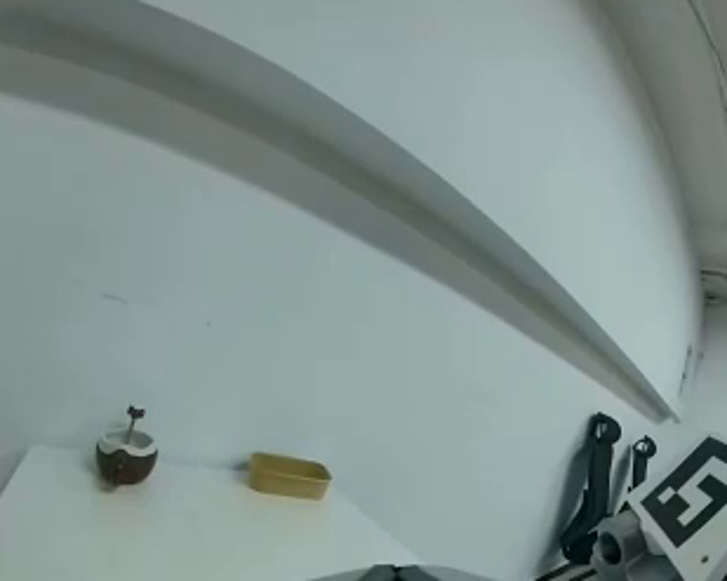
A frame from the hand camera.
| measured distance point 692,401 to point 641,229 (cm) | 321.8 |
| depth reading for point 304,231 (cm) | 82.4 |
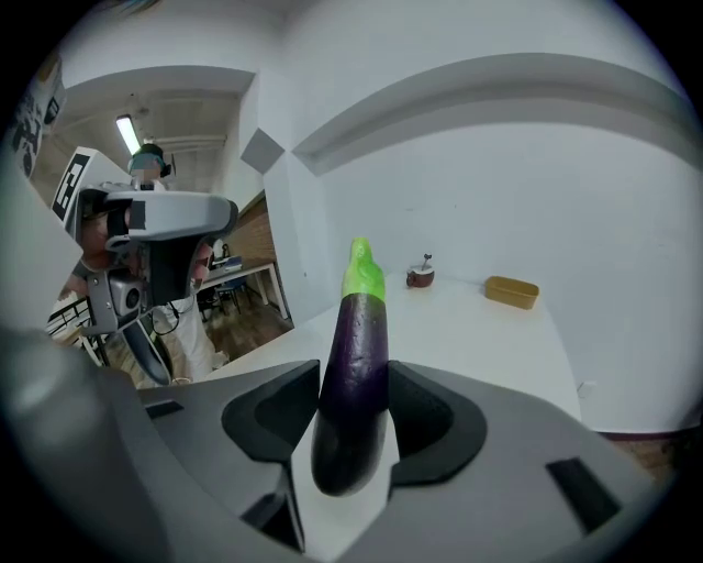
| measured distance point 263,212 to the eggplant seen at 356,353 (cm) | 232.7 |
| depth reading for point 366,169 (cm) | 73.9 |
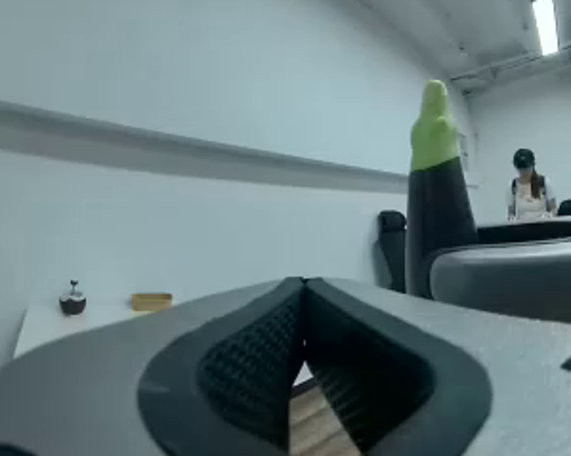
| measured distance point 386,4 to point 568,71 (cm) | 346.4 |
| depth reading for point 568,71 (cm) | 284.2 |
